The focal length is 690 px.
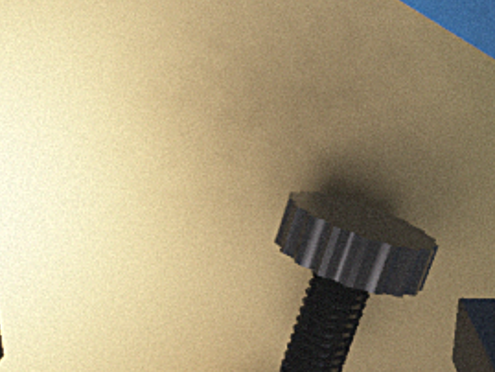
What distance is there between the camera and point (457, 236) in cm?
18.7

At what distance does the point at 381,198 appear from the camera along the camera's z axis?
185mm

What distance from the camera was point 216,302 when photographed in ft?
0.628

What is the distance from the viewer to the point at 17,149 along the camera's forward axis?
7.21 inches

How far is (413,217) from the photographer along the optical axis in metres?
0.186

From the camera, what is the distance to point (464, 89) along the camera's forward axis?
0.178m

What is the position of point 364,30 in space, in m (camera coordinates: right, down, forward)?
(0.030, -0.039, 0.175)

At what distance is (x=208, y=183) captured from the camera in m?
0.184

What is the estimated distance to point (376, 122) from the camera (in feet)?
0.591

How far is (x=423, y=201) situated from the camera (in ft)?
0.606
